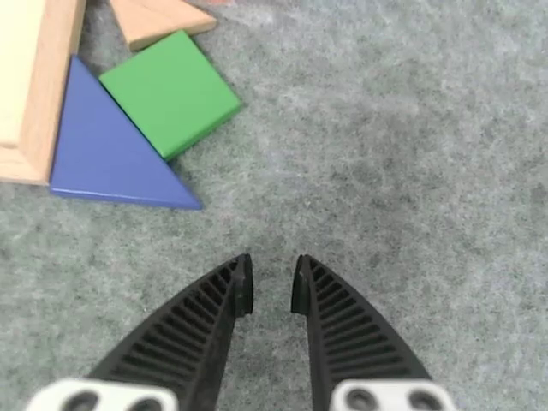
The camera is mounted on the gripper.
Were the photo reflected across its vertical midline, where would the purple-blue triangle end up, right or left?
right
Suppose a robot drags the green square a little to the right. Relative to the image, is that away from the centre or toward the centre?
toward the centre
